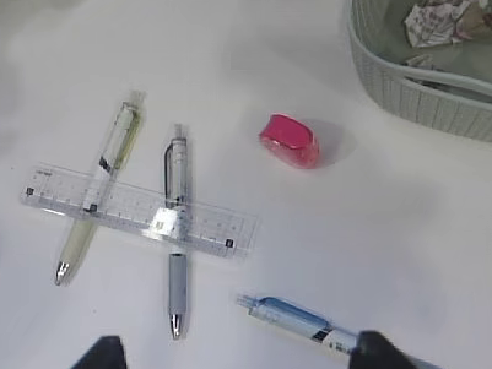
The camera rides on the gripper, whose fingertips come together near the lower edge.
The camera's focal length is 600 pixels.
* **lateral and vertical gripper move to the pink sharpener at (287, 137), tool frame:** Right by 39 mm, down by 33 mm
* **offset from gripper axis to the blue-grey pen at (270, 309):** Right by 27 mm, down by 132 mm
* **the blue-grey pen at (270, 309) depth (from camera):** 380 mm
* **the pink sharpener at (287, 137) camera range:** 378 mm
